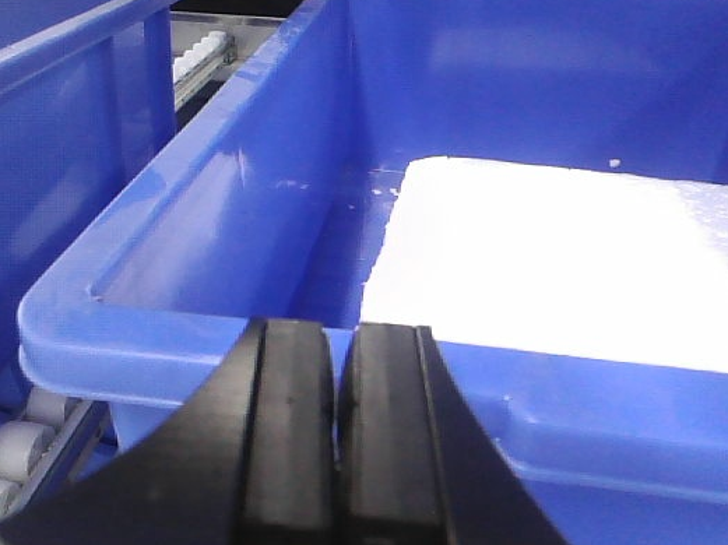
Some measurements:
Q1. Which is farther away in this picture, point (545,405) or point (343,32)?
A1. point (343,32)

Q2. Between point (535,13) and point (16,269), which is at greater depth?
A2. point (535,13)

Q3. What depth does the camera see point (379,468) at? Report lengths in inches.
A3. 3.2

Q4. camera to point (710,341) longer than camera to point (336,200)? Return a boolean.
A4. False

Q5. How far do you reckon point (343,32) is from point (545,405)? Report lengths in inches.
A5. 18.5

